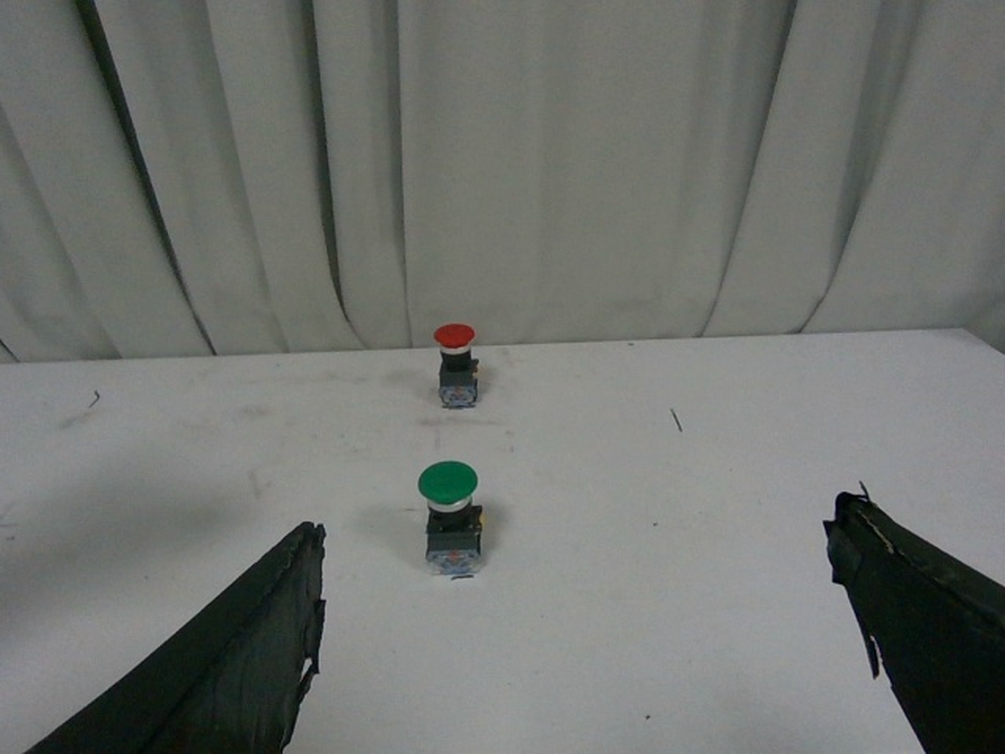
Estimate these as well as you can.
Operator: Advising a photographer using on-camera flash on two matching objects: which risks being underexposed, the green button at (448, 483) or the red-capped button at (451, 336)?
Robot: The red-capped button.
Operator: Towing the red-capped button at (451, 336) and the green button at (448, 483) away from the lens together, is the red-capped button at (451, 336) the trailing one?
Robot: No.
